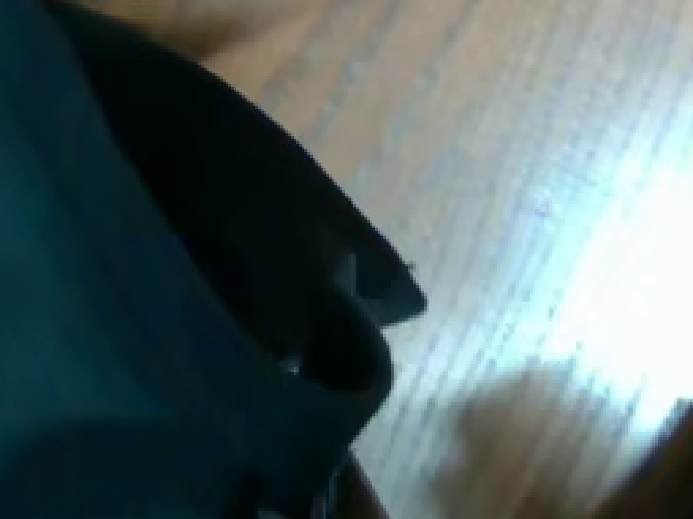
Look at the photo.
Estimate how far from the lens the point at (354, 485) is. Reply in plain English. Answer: The scene depth at the point at (354, 485) is 8.5 cm.
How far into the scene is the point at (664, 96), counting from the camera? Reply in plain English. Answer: The point at (664, 96) appears at a camera distance of 23.4 cm.
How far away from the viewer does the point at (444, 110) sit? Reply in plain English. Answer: The picture puts the point at (444, 110) at a depth of 23.9 cm.
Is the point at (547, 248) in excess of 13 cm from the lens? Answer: Yes
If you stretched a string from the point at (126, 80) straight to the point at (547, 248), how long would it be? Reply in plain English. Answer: The straight-line distance between the point at (126, 80) and the point at (547, 248) is 12.5 cm.
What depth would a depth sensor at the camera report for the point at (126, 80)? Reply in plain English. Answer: The estimated depth of the point at (126, 80) from the camera is 23.2 cm.
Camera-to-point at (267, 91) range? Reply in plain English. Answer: The z-distance from the camera to the point at (267, 91) is 24.1 cm.
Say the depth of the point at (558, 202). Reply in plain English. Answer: Measured from the camera, the point at (558, 202) is 24.5 cm away.
